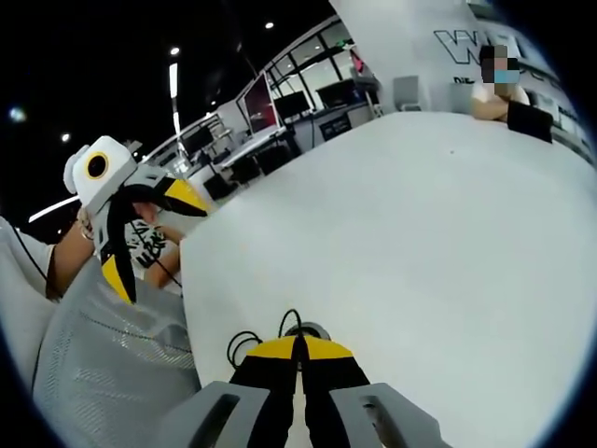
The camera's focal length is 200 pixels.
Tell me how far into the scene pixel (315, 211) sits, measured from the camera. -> around 0.329 m
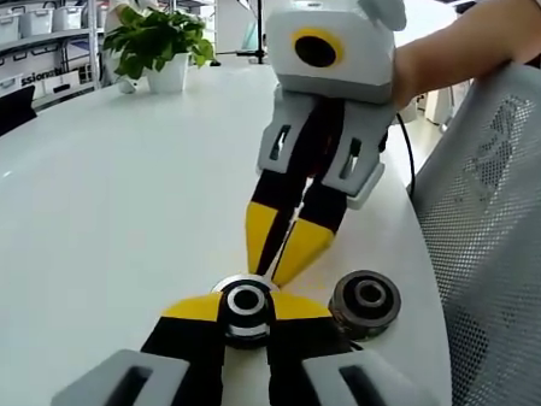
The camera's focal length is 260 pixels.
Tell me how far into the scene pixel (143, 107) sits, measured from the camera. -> around 0.554 m
